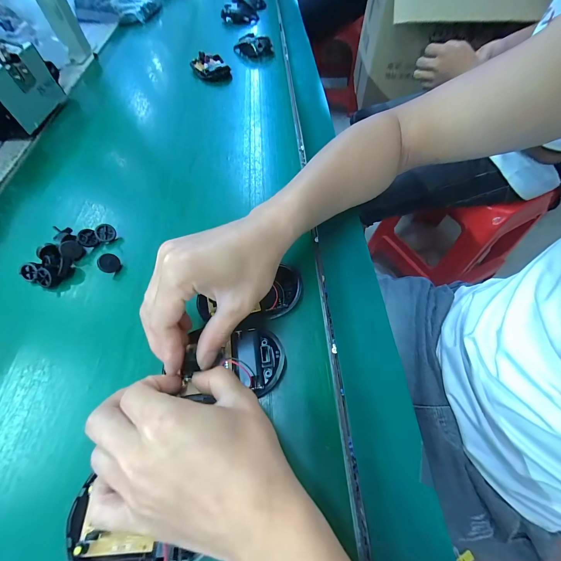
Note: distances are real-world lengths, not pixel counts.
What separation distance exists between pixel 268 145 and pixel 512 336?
378 mm

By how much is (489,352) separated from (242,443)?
31.7cm

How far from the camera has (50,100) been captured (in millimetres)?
453

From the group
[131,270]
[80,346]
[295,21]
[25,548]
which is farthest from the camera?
[295,21]

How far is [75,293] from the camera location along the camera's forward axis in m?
0.280

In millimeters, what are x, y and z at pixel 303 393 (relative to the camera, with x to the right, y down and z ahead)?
(19, 91, 220)

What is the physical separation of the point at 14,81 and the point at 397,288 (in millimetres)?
670

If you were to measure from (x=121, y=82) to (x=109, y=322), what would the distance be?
74.8 centimetres

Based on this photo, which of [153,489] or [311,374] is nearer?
[153,489]

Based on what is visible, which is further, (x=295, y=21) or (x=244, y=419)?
(x=295, y=21)

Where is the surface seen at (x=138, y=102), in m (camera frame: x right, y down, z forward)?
(-0.384, -0.483, 0.734)

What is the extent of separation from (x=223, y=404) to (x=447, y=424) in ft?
1.022

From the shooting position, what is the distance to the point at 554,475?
10.62 inches

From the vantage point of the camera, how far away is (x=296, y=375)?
225mm

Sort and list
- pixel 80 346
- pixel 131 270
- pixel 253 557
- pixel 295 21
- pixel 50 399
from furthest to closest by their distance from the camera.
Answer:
1. pixel 295 21
2. pixel 131 270
3. pixel 80 346
4. pixel 50 399
5. pixel 253 557

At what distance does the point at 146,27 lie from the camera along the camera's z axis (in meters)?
0.703

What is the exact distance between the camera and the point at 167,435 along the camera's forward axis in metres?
0.139

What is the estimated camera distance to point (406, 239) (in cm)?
131.9

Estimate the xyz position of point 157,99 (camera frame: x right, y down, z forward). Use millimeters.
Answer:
(-359, -529, 793)

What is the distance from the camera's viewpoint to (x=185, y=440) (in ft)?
0.458

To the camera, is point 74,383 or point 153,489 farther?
point 74,383

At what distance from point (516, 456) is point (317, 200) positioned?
345 millimetres

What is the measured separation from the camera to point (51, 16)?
1.769ft
